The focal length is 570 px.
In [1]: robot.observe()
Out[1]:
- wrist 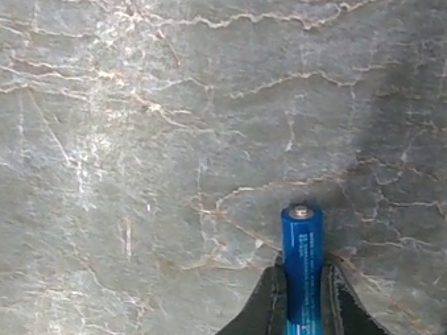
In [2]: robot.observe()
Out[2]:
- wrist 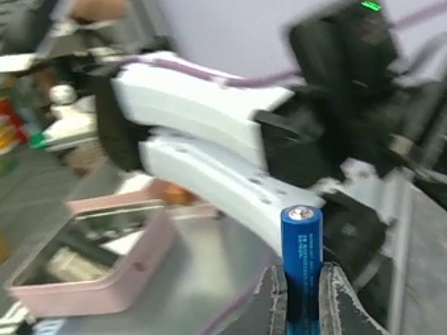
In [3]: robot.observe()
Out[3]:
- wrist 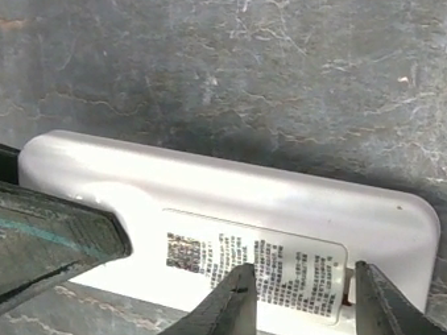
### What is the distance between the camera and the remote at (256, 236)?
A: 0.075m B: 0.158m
B

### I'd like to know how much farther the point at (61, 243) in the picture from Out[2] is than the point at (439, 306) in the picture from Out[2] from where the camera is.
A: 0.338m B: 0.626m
A

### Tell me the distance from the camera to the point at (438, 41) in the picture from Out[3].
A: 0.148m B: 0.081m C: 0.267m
A

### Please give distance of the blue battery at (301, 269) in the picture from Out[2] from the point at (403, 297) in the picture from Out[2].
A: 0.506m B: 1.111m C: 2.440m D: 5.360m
A

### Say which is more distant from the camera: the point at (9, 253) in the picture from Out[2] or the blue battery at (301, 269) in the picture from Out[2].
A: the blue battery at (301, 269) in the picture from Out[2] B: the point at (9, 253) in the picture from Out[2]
B

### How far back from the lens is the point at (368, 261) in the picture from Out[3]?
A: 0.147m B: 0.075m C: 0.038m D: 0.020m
A

